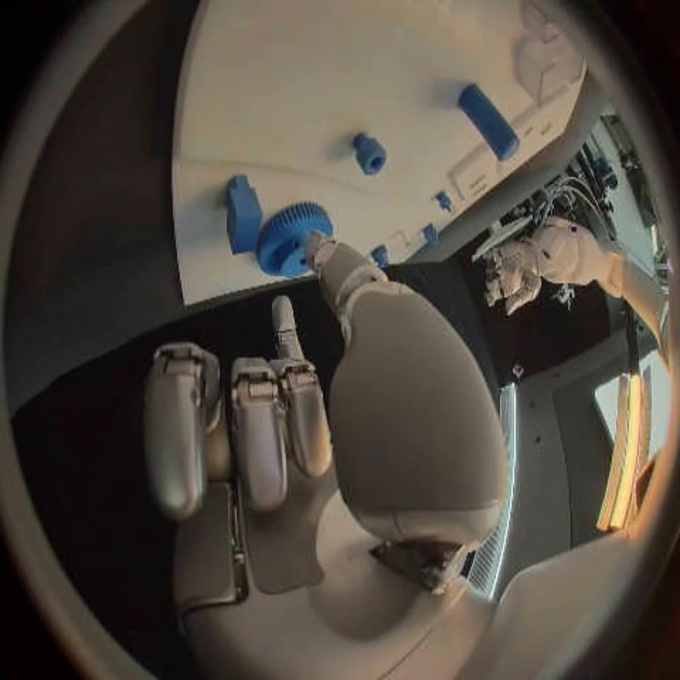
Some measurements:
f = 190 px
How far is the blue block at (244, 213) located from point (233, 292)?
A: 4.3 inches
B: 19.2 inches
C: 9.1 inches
A
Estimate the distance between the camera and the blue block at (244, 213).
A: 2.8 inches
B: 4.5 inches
A
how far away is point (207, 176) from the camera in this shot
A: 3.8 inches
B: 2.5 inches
B
